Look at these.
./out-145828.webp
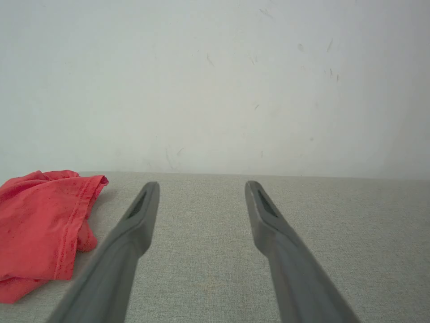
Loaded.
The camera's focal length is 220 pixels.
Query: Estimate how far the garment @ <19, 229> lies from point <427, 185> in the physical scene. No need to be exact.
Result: About 682 mm
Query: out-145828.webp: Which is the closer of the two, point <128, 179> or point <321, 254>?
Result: Point <321, 254>
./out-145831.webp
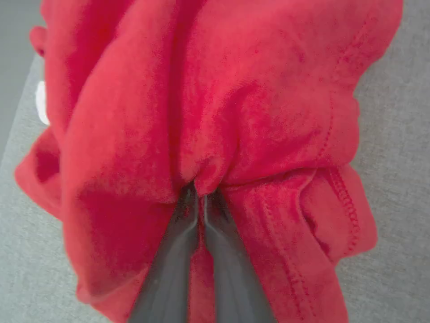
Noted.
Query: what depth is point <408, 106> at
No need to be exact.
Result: About 128 mm
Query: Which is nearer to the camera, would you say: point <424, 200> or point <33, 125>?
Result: Point <424, 200>
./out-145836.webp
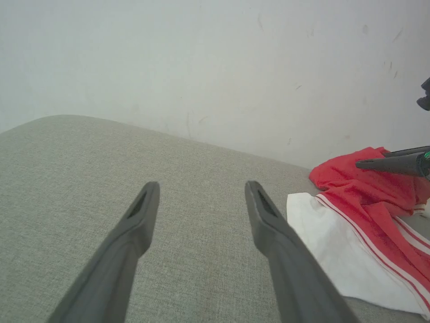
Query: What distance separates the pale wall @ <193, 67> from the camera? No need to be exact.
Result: About 478 mm
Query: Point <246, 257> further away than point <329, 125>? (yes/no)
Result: No
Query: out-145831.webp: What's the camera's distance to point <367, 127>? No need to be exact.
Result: About 129 mm
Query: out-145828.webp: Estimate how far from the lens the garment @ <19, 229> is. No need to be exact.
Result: About 253 mm
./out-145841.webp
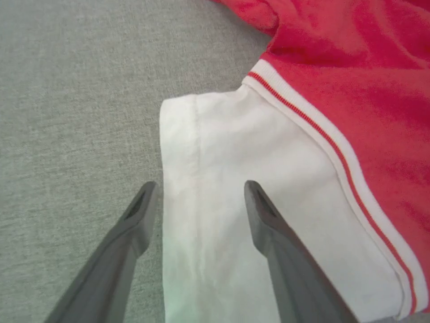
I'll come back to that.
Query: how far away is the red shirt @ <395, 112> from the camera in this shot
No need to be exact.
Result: About 124 mm
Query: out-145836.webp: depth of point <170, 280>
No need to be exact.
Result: About 188 mm
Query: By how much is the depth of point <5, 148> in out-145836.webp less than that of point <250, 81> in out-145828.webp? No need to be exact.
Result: 182 mm
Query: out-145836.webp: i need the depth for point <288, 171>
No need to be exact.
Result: About 390 mm
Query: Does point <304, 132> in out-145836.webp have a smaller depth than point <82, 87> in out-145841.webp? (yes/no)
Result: No
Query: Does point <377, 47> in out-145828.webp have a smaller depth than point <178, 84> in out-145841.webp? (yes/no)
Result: No
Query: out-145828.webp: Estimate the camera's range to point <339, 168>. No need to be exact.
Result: About 596 mm
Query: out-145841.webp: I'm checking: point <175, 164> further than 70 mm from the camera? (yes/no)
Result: Yes
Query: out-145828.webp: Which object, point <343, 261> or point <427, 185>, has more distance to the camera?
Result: Point <427, 185>
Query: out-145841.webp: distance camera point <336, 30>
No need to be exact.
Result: About 129 mm
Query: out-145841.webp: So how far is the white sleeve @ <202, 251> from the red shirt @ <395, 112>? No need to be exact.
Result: About 132 mm
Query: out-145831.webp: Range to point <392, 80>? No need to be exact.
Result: About 132 mm
